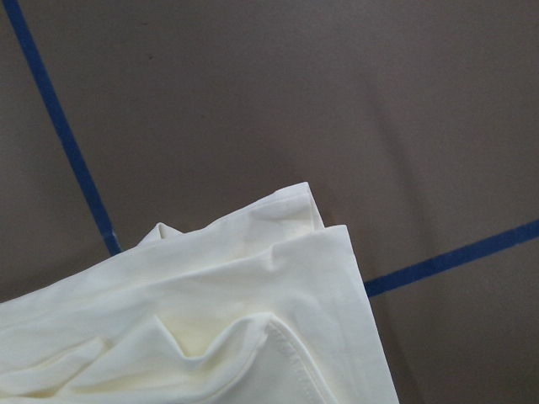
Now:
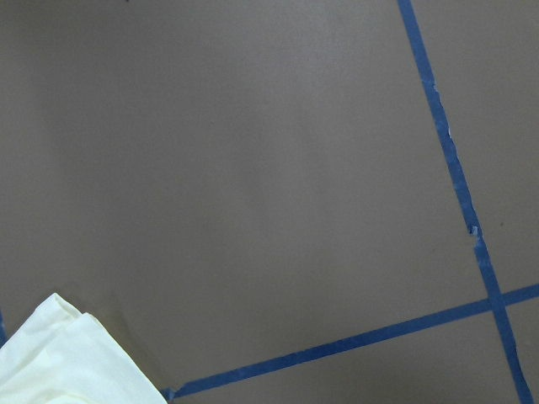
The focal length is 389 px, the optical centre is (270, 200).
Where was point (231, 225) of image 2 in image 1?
[406, 65]
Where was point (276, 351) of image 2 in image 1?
[485, 230]
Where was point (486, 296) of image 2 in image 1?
out of view
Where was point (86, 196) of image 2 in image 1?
[201, 52]
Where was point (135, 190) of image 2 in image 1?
[266, 35]
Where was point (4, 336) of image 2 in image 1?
[117, 248]
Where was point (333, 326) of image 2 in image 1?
out of view
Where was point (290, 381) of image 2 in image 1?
[507, 269]
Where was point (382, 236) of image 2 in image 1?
out of view
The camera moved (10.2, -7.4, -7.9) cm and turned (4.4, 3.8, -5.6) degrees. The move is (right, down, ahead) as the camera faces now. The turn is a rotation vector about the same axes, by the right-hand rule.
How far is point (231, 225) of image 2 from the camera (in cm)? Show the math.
Match in image 1: (406, 65)
Lens distortion: small
Corrected for the turn = (406, 65) rotated by (-4.4, -3.8, 5.6) degrees = (386, 112)
Shift in x = 386 - 231 = 155 px
Pixels from centre = 386 - 270 = 116 px
Depth = (focal length · move right - pixels from centre · move ahead) / shift = (389 · 10.2 - 116 · (-7.9)) / 155 = (3967.8 - (-916.4)) / 155 = 4884.2 / 155 = 31.5 cm
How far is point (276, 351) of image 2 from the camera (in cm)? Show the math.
Match in image 1: (485, 230)
Lens distortion: small
Corrected for the turn = (485, 230) rotated by (-4.4, -3.8, 5.6) degrees = (449, 278)
Shift in x = 449 - 276 = 173 px
Pixels from centre = 449 - 270 = 179 px
Depth = (focal length · move right - pixels from centre · move ahead) / shift = (389 · 10.2 - 179 · (-7.9)) / 173 = (3967.8 - (-1414.1)) / 173 = 5381.9 / 173 = 31.1 cm
